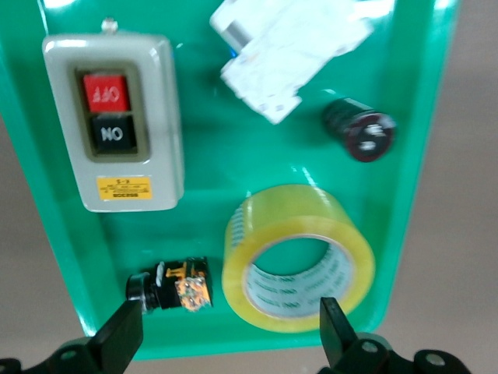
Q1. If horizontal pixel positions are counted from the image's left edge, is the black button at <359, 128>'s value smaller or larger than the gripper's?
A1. Larger

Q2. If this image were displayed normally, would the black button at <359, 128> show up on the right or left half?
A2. Right

